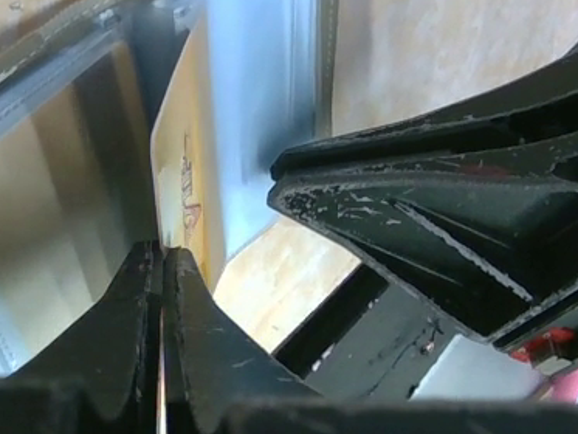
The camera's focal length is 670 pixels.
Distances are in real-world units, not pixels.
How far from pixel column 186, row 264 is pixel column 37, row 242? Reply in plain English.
Straight line: 1.6 in.
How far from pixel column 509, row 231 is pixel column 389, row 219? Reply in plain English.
Straight line: 1.3 in.
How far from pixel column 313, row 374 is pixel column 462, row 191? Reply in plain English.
Straight line: 6.1 in.
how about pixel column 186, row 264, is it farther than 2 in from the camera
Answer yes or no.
Yes
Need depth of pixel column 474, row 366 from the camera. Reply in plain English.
Approximately 21.4 in.
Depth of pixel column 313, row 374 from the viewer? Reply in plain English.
About 12.7 in from the camera.
